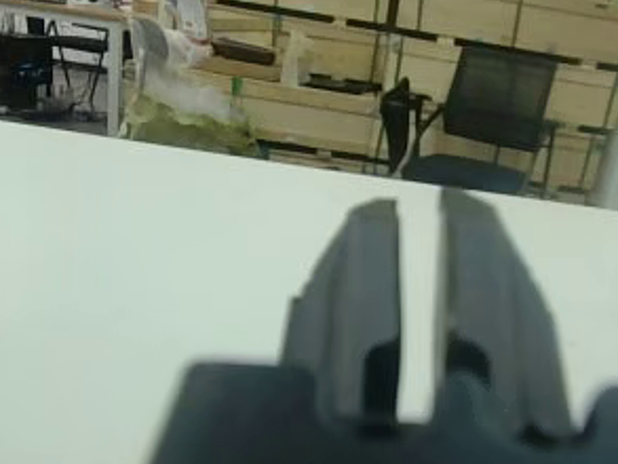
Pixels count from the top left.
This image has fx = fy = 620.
> depth of the surface at (43, 401)
Measure in m. Number only.
0.26
> In this picture, how far from the camera is the surface at (294, 15), in m? Number only.
2.75
> How much distance separates the camera from the surface at (425, 95), in m? Number only.
2.42
